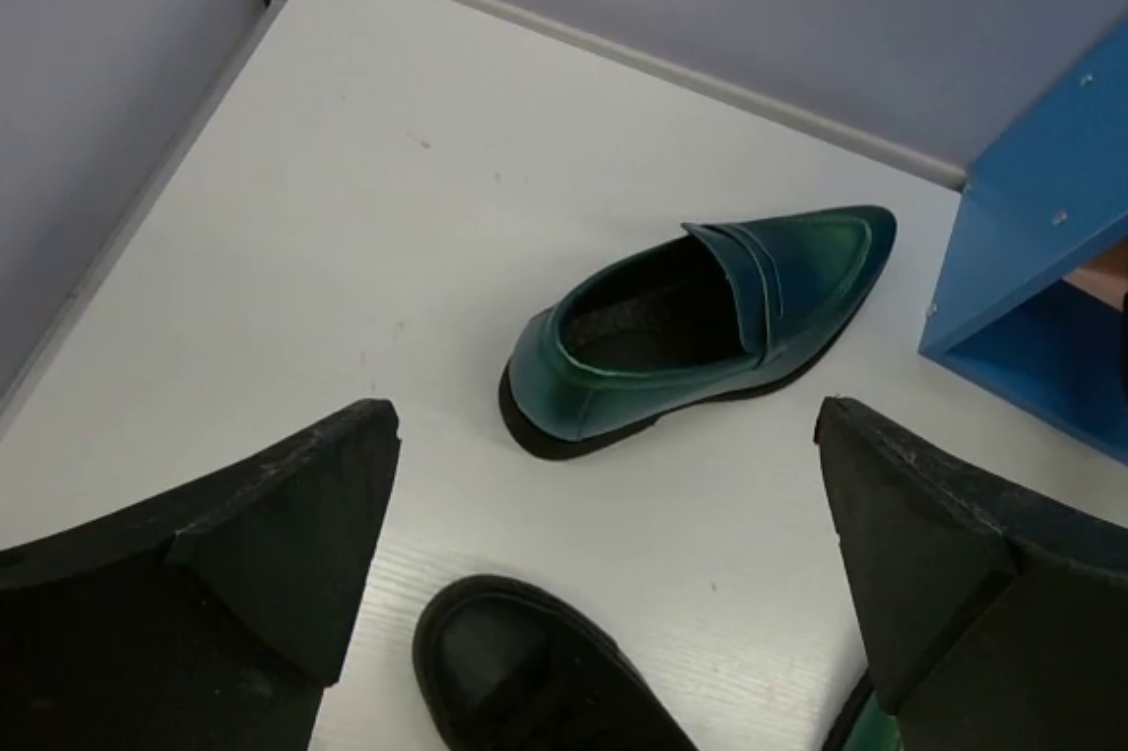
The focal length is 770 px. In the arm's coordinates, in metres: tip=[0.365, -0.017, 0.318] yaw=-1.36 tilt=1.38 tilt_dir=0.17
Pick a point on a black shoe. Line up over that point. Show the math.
Black shoe: at (533, 692)
Spot straight below the gripper: (490, 607)
Error right in the image ≈ 0.023 m
Error up in the image ≈ -0.038 m
Image right, in the arm's axes = (cos(yaw), sin(yaw)) = (cos(-1.36), sin(-1.36)) = (0.209, -0.978)
Image up, in the arm's axes = (-sin(yaw), cos(yaw)) = (0.978, 0.209)
Move = error right × image right + error up × image up = 0.023 × (0.209, -0.978) + (-0.038) × (0.978, 0.209) = (-0.032, -0.030) m
Goal = tip + move = (0.365, -0.017) + (-0.032, -0.030) = (0.333, -0.047) m
Distance to move = √((-0.032)² + (-0.030)²) = 0.044 m
Already lined up (within 0.02 m)? 0.044 ≥ 0.02, so no
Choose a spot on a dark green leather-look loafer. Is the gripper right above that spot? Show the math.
Dark green leather-look loafer: at (724, 312)
Spot straight below the gripper: (490, 607)
Error right in the image ≈ 0.121 m
Error up in the image ≈ 0.167 m
Image right, in the arm's axes = (cos(yaw), sin(yaw)) = (cos(-1.36), sin(-1.36)) = (0.209, -0.978)
Image up, in the arm's axes = (-sin(yaw), cos(yaw)) = (0.978, 0.209)
Move = error right × image right + error up × image up = 0.121 × (0.209, -0.978) + 0.167 × (0.978, 0.209) = (0.189, -0.083) m
Goal = tip + move = (0.365, -0.017) + (0.189, -0.083) = (0.554, -0.100) m
Distance to move = √(0.189² + (-0.083)²) = 0.206 m
Lined up (within 0.02 m)? 0.206 ≥ 0.02, so no
